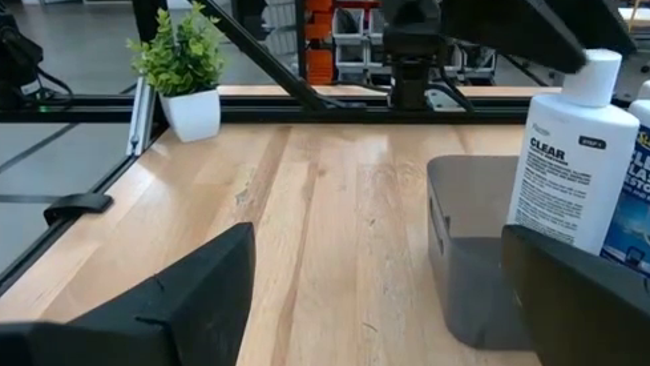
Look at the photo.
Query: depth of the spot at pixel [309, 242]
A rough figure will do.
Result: Approx. 40 centimeters.
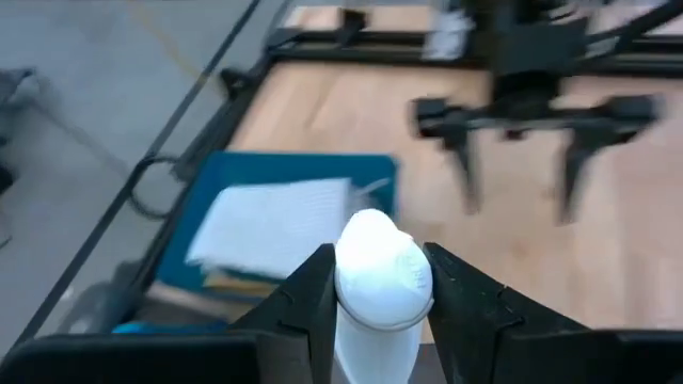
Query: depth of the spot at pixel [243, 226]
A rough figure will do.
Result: Approx. 37 centimeters.
